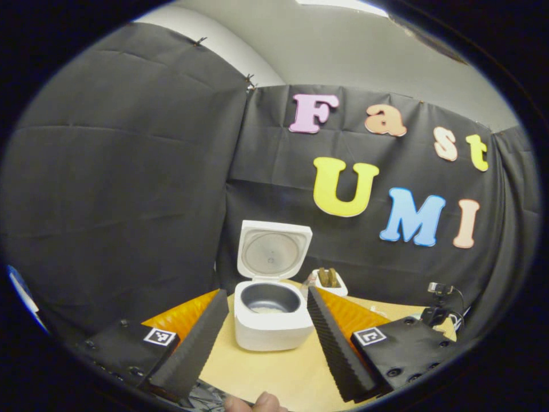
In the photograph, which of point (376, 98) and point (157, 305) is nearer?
point (157, 305)

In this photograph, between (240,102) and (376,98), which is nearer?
(376,98)

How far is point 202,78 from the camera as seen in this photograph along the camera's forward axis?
0.78 meters

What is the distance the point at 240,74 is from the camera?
108.4cm

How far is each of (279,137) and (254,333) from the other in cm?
117.7

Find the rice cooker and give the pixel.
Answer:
[272,312]

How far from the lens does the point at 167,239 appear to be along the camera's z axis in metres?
0.79

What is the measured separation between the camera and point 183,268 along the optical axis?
88.0cm

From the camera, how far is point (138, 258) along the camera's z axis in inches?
24.47

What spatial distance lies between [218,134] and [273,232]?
0.81 m

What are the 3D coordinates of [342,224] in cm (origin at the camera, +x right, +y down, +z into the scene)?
(38.3, 11.3, 96.7)

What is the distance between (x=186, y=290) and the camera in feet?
2.93

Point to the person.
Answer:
(271, 404)

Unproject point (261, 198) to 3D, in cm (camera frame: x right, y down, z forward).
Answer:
(-7.9, -5.0, 112.5)

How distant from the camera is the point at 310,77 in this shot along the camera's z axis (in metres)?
2.41

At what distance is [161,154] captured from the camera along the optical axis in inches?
27.45

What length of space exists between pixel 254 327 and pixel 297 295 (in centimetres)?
27.7

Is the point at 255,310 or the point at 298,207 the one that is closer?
the point at 255,310

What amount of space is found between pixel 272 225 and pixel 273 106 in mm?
1053
